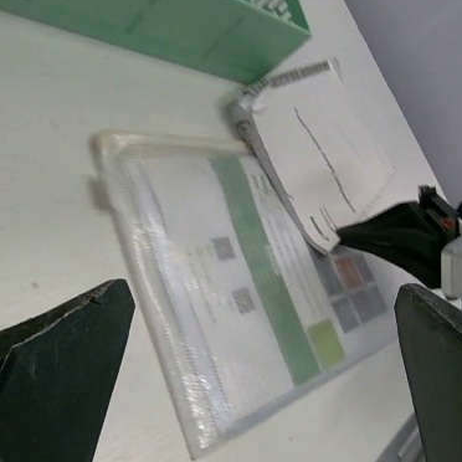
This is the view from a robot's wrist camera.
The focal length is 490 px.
Scanning this image left to right, as in English, would you reach the booklet at x=326, y=159 after or before the centre? Answer: after
To centre the booklet at x=326, y=159, which direction would be productive to pan, left or right? Answer: right
After turning the picture upside down, would the pouch at x=226, y=296 end up nearer the bottom edge than the booklet at x=326, y=159? Answer: no
